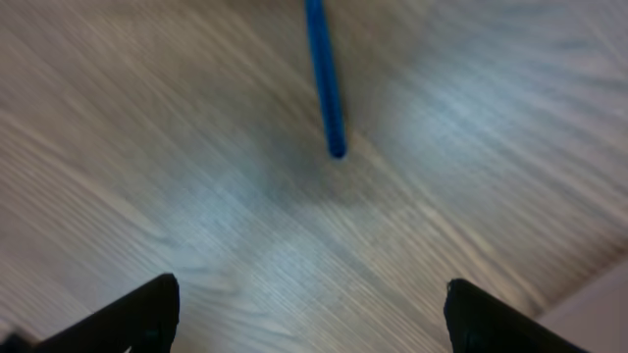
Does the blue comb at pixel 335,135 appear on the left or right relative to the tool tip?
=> right
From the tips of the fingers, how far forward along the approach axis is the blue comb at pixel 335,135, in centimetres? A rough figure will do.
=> 13
